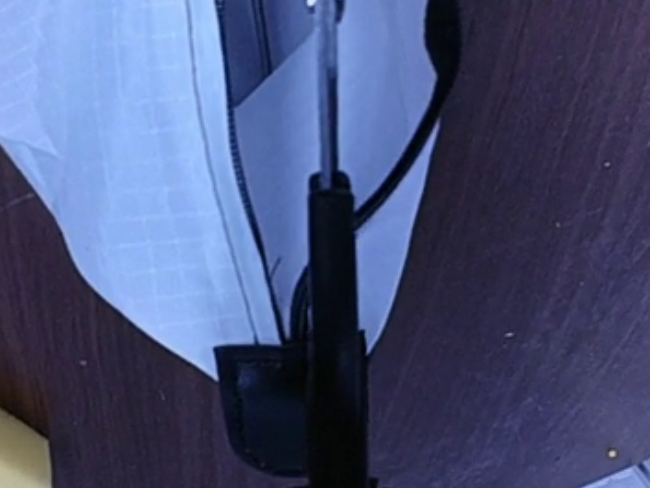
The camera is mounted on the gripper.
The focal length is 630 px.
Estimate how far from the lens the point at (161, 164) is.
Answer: 105mm
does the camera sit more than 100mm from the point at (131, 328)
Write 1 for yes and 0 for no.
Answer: 1
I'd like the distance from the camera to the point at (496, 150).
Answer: 246mm
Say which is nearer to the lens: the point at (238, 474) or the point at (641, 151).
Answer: the point at (641, 151)
